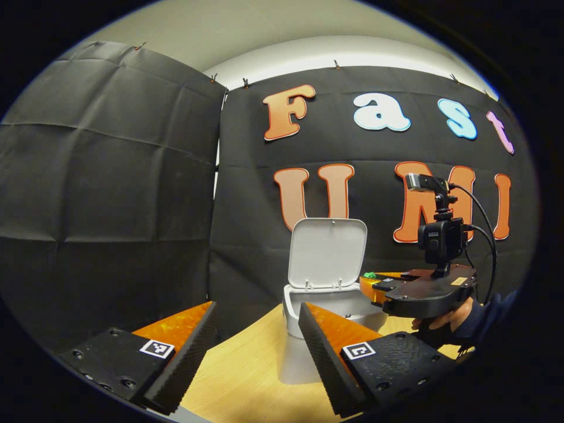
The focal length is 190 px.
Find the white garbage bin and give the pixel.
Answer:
(294,359)

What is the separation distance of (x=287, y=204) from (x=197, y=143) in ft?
1.73

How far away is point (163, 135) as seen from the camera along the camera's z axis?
0.58 metres

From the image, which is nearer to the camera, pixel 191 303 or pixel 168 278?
pixel 168 278

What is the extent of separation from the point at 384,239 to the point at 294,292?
41.1cm

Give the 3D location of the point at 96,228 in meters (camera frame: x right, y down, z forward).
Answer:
(-0.561, 0.055, 0.361)

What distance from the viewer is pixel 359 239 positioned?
0.48 metres

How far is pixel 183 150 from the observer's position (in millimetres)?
682

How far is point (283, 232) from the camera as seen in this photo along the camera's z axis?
32.23 inches

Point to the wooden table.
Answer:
(234, 388)

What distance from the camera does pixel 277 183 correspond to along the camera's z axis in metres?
0.82

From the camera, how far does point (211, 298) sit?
839 millimetres

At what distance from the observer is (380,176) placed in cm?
63.0

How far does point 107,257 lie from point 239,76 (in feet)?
4.57

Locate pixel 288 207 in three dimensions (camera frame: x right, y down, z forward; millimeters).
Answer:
(27, -21, 805)

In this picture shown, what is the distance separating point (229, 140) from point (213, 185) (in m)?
0.29

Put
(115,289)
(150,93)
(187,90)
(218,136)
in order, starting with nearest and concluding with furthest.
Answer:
1. (115,289)
2. (150,93)
3. (187,90)
4. (218,136)

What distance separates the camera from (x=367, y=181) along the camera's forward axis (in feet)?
2.14

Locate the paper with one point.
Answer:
(369, 274)

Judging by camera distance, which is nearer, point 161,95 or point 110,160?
point 110,160
